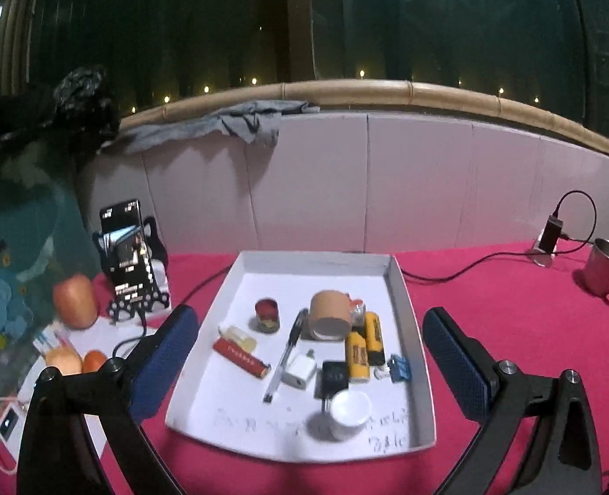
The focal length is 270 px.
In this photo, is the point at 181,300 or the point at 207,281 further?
the point at 207,281

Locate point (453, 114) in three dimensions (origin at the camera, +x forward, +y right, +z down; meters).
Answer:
(0.401, 0.277, -0.244)

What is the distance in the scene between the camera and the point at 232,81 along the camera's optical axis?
1.482 feet

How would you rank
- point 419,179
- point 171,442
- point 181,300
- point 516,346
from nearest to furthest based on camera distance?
point 171,442
point 516,346
point 181,300
point 419,179

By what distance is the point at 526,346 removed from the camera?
0.867ft

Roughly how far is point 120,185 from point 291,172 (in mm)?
338

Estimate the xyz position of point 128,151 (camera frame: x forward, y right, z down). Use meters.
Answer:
(0.389, -0.318, -0.169)

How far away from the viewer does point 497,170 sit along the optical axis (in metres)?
0.408

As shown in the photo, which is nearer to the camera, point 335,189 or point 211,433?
point 211,433

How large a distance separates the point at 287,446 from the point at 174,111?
1.651 ft

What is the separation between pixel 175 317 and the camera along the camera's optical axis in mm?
95

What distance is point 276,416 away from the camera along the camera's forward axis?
24.1 centimetres

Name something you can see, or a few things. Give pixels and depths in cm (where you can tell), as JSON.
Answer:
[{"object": "pen", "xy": [287, 355]}, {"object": "tray", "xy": [401, 300], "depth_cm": 35.3}]

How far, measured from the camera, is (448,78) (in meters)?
0.479

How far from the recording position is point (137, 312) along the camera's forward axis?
34.2cm

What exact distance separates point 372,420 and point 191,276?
0.365 m

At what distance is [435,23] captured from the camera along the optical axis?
41.2 centimetres

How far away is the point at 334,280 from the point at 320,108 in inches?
11.22
